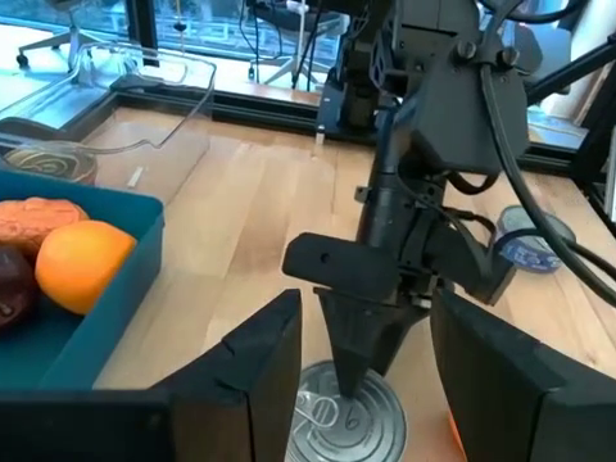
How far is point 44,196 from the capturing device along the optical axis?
0.384m

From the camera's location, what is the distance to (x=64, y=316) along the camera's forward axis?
1.132ft

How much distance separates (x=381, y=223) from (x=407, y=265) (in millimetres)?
30

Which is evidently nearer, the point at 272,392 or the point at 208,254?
the point at 272,392

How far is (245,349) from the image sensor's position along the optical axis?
72 mm

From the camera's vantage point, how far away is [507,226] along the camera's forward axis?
473 millimetres

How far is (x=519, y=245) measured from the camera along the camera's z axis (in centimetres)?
45.8

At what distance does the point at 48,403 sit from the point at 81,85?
2.339 ft

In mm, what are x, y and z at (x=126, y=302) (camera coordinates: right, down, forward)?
(-143, 56, 330)

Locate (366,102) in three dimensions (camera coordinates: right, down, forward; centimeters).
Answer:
(8.9, -19.5, 62.7)

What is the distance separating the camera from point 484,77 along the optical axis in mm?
219

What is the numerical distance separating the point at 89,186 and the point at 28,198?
56mm

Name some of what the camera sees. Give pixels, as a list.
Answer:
- can (345, 417)

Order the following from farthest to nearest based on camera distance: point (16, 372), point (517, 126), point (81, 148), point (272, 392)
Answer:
point (81, 148) > point (16, 372) > point (517, 126) > point (272, 392)

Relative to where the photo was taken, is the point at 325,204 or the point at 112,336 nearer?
the point at 112,336

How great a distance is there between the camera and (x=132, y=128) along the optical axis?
60.1 cm

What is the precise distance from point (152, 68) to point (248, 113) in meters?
0.175

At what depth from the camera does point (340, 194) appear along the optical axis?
0.537 metres
